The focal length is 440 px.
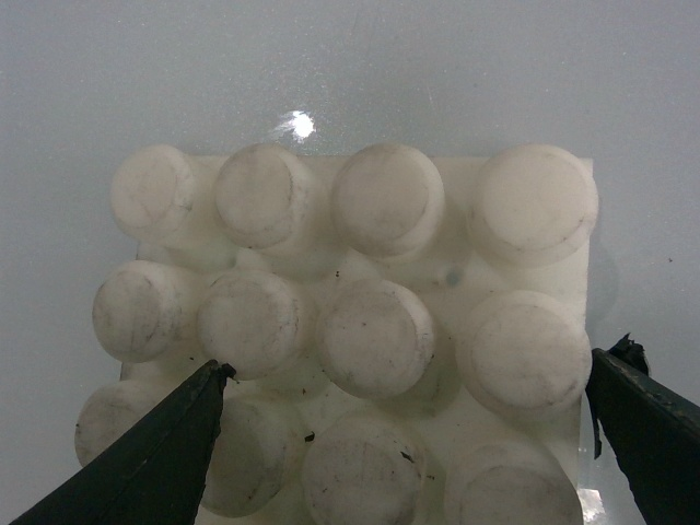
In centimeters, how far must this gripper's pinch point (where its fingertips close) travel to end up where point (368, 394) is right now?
1.1

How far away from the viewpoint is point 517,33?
0.125m

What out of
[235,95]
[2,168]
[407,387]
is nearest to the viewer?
[407,387]

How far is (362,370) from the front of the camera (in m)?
0.090

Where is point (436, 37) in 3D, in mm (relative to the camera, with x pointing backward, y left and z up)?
(-131, -26, 70)

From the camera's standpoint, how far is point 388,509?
0.086 metres

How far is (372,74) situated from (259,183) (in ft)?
0.199

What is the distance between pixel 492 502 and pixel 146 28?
184 mm

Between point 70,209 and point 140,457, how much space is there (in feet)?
0.416

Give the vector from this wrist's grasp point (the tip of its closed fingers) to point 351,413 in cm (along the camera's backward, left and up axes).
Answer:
(0.4, 0.8, -1.0)

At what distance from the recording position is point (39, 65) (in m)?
0.170

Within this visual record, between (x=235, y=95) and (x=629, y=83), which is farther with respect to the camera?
(x=235, y=95)

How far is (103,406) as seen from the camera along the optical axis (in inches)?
3.94

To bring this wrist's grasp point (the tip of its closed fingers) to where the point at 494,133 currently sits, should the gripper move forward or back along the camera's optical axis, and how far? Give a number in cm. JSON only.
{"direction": "forward", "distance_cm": 2.4}

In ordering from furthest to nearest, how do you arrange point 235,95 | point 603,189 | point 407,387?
point 235,95
point 603,189
point 407,387

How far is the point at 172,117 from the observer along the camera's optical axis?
15.3 centimetres

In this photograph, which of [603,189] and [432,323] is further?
[603,189]

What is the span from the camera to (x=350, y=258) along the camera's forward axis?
106 millimetres

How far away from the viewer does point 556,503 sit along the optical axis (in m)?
0.079

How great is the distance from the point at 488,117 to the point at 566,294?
58mm

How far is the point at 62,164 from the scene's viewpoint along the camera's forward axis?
0.537 feet

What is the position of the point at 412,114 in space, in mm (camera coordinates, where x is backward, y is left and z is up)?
(-131, -19, 46)

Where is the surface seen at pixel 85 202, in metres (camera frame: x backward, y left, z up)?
(-0.159, 0.098, 0.024)

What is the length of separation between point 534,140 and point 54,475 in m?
0.194

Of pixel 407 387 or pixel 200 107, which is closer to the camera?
pixel 407 387

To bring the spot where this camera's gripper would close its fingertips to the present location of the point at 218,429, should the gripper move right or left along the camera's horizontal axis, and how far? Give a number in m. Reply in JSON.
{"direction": "left", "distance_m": 0.038}
